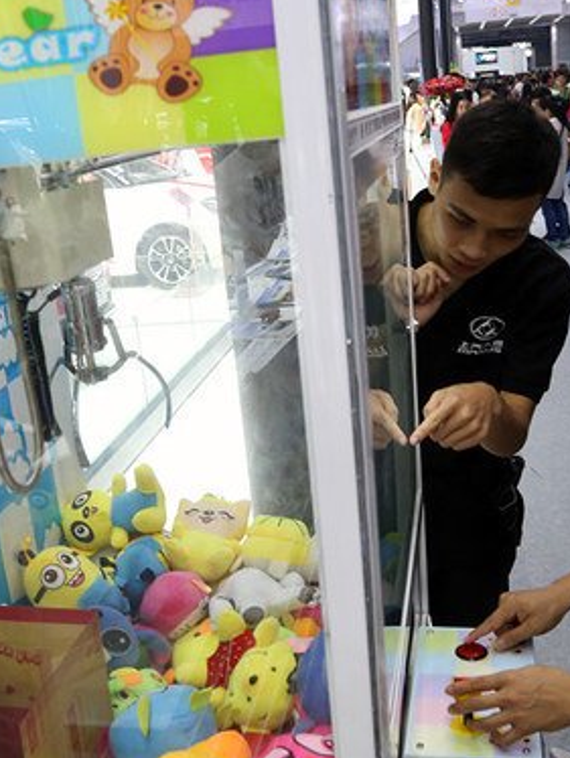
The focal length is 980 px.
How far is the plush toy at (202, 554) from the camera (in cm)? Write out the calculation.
Edge pixels: (163, 540), (237, 561)
True size ≈ 15.4 cm
Apparent size = sqrt((237 - 163)^2 + (561 - 540)^2) = 77 px
Distance from the camera = focal length * true size / apparent size = 980 * 15.4 / 77 = 196.0 cm
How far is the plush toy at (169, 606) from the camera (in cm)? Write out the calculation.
Edge pixels: (192, 572), (158, 633)
True size ≈ 14.2 cm
Apparent size = sqrt((192 - 158)^2 + (633 - 572)^2) = 70 px
Distance from the camera = focal length * true size / apparent size = 980 * 14.2 / 70 = 198.8 cm
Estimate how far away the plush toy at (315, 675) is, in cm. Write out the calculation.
Edge pixels: (318, 634), (323, 726)
True size ≈ 14.9 cm
Apparent size = sqrt((323 - 318)^2 + (726 - 634)^2) = 92 px
Distance from the camera = focal length * true size / apparent size = 980 * 14.9 / 92 = 158.7 cm
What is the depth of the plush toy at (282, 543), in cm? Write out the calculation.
Edge pixels: (240, 547), (314, 547)
True size ≈ 13.5 cm
Apparent size = 314 - 240 = 74 px
Distance from the camera = focal length * true size / apparent size = 980 * 13.5 / 74 = 178.8 cm
